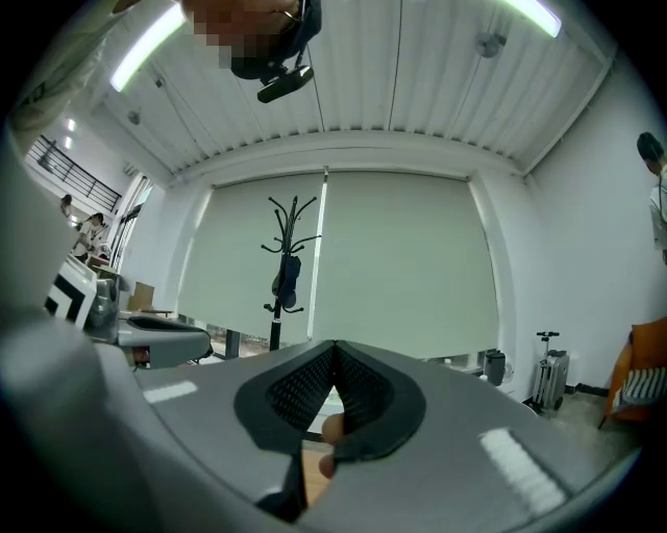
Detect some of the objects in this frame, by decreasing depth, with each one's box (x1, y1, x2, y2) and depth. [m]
1. light green roller blind: [178, 173, 323, 342], 1.398 m
2. light green roller blind: [314, 172, 498, 358], 1.263 m
3. black coat rack: [261, 196, 321, 351], 0.896 m

